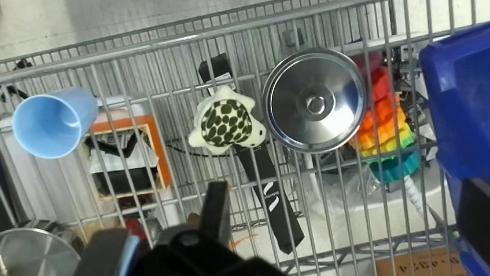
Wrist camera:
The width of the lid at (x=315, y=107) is 92 millimeters.
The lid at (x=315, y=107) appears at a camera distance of 377 millimeters.
